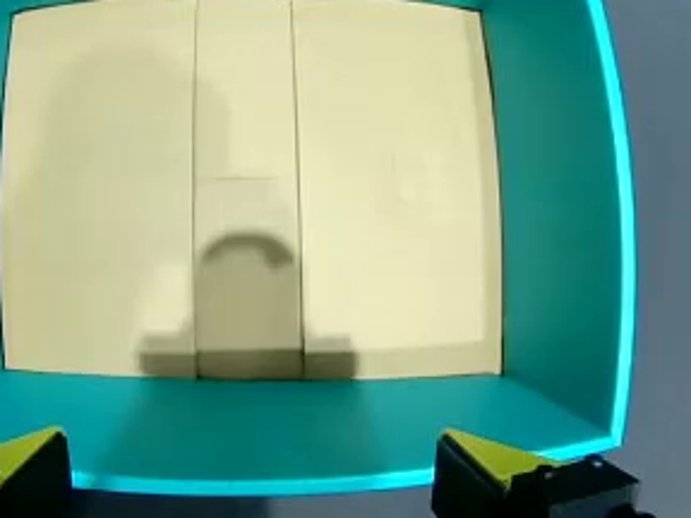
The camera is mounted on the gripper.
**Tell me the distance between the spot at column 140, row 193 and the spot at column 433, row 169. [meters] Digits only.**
0.197

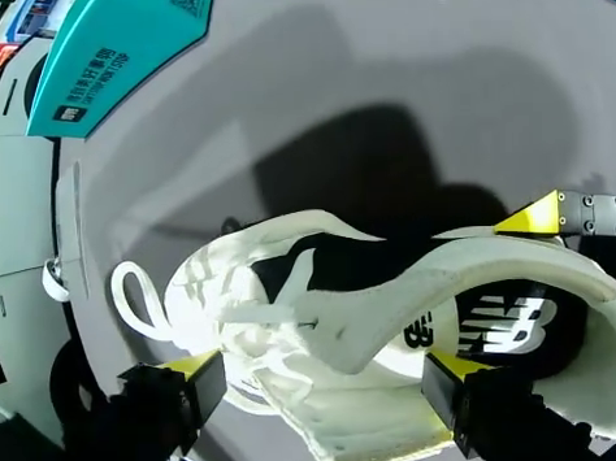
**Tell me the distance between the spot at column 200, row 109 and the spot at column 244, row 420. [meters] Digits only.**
0.324

